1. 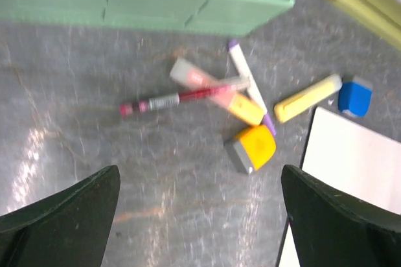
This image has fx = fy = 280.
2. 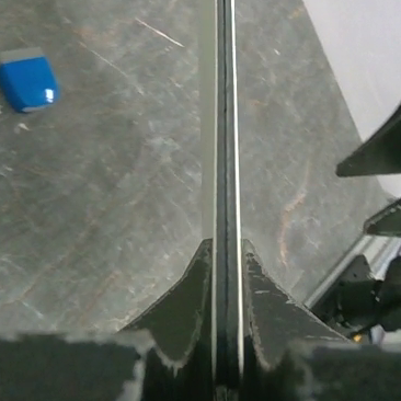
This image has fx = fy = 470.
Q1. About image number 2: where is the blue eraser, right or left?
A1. Left.

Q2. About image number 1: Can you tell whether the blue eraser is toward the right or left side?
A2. Right.

